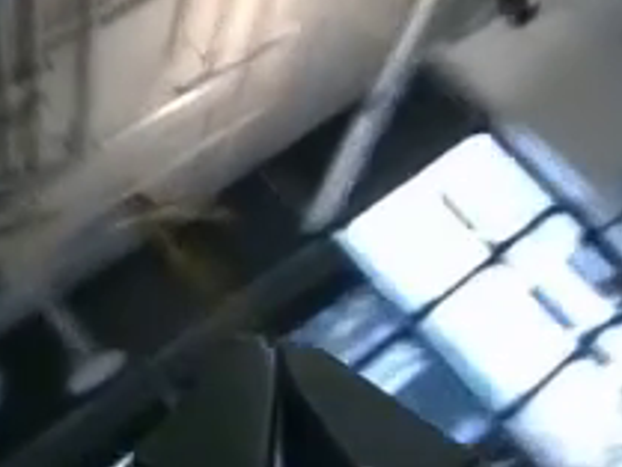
- Estimate the depth separation of the point at x=99, y=269 relative to the point at x=284, y=16. (in cm) Answer in JSON.
- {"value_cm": 56}
- The point at x=611, y=185: less than 200cm from camera? Answer in JSON.
- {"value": false}
- What's the distance from my viewpoint to the point at x=287, y=248? (in cm) Answer in JSON.
- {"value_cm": 438}
- What's the depth to the point at x=150, y=266? (in cm) Answer in JSON.
- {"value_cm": 435}
